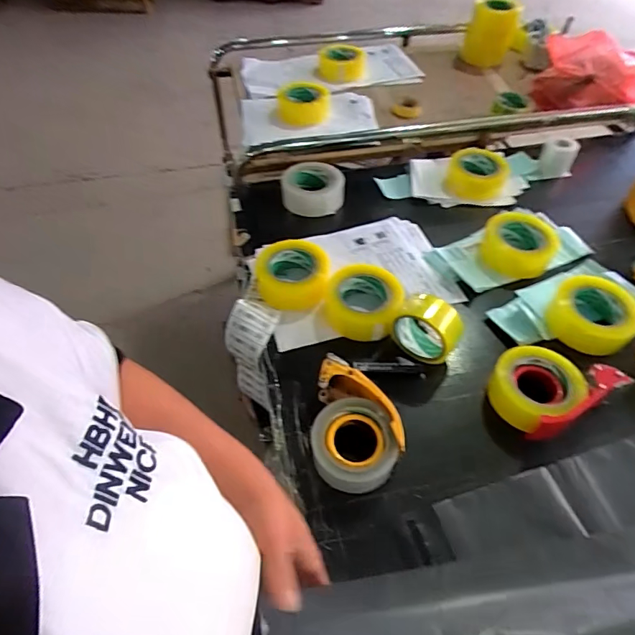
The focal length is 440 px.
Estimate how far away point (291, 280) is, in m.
0.750
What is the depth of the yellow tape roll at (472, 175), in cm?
96.6
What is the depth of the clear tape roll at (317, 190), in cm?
91.6
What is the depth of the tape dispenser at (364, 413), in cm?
59.9
